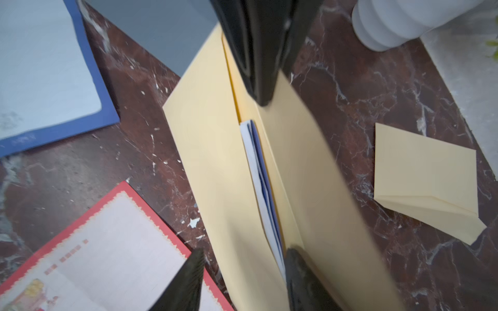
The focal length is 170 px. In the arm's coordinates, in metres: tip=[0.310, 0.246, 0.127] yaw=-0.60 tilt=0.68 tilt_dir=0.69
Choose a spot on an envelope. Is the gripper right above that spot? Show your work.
Envelope: at (212, 150)
Where the gripper would land: (230, 232)
Offset right in the image: about -0.019 m
Offset up in the image: about 0.060 m
Image right, in the arm's axes = (cos(yaw), sin(yaw)) = (cos(-0.60), sin(-0.60)) = (0.825, -0.565)
Image up, in the arm's axes = (-sin(yaw), cos(yaw)) = (0.565, 0.825)
Move = offset right * image right + offset up * image up = -0.019 * (0.825, -0.565) + 0.060 * (0.565, 0.825) = (0.018, 0.060) m
Target = tip + move = (0.310, 0.246) + (0.018, 0.060) = (0.328, 0.306) m
Distance to move = sqrt(0.018^2 + 0.060^2) = 0.063 m
Lined up (within 0.02 m)? 0.063 >= 0.02, so no
